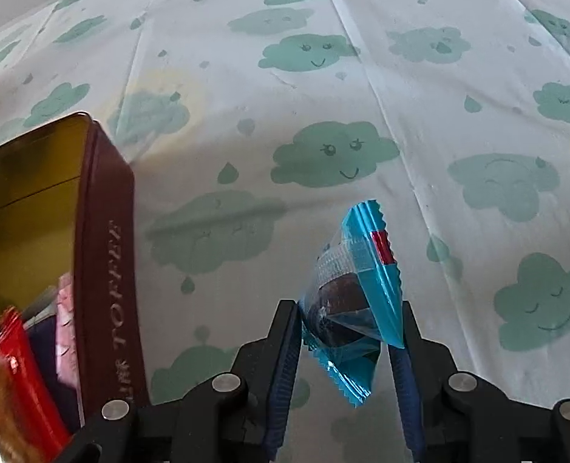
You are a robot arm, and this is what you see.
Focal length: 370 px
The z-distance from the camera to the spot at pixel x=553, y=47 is twenty-two centimetres.
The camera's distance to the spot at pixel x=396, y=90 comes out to twenty-one centimetres.
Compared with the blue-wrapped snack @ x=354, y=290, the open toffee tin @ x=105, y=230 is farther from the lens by six centimetres.
